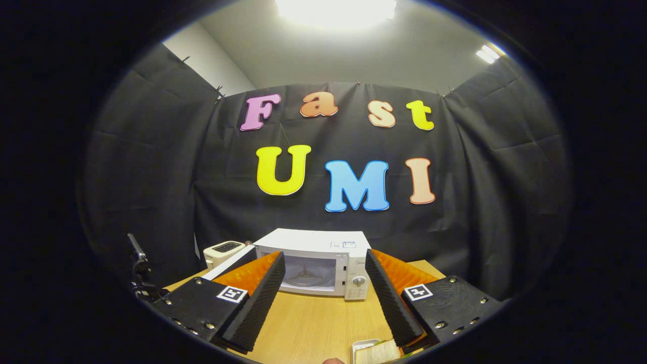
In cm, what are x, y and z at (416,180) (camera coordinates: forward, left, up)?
(82.2, -53.0, 3.5)

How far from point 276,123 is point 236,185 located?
498mm

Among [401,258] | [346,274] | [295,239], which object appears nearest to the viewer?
[346,274]

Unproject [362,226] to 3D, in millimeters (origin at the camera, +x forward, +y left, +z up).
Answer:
(823, -205, -247)

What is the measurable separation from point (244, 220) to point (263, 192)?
0.23 metres

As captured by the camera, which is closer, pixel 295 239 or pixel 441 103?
pixel 295 239

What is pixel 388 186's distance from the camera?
0.84 m

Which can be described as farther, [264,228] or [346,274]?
[264,228]

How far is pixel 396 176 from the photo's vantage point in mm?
841

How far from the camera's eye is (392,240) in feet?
2.61

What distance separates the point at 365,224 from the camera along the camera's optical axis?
823 millimetres

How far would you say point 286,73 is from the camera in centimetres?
178.3

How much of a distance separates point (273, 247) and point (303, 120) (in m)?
0.81

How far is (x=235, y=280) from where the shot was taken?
3.32 inches

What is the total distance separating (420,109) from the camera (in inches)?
34.25

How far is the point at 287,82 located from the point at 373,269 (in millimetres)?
2726

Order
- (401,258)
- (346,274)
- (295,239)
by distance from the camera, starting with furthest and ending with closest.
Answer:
1. (401,258)
2. (295,239)
3. (346,274)

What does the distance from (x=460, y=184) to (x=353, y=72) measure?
2091 mm

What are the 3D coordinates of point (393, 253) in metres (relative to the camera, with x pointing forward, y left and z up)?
(0.781, -0.387, -0.435)

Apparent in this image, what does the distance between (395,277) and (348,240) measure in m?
0.55

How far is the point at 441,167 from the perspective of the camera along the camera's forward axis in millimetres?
803

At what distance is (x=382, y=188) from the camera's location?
0.84 metres
